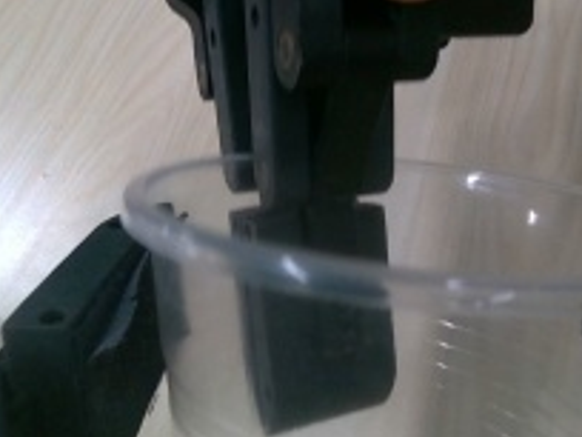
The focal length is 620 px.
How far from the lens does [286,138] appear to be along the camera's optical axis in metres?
0.097

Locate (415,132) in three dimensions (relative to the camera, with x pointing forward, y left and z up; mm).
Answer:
(215, -44, 30)

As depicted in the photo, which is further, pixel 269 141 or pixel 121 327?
pixel 269 141

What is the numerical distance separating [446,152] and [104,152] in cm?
15.1

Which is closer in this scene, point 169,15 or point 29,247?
point 29,247

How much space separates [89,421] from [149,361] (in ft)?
0.043

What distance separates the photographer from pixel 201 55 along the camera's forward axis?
130mm

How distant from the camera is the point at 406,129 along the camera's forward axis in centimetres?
21.7

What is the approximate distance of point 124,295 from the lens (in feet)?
0.257

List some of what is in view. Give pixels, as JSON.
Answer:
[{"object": "clear plastic cup", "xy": [432, 432]}]

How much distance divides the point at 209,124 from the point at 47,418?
19.9cm

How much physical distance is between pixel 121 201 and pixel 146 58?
0.301 feet

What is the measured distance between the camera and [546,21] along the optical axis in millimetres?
223

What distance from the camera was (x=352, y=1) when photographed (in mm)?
79

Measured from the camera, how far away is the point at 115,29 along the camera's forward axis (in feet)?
1.099

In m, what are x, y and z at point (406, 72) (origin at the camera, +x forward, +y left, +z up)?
(0.081, -0.015, 0.019)

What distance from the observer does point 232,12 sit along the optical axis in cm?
11.4
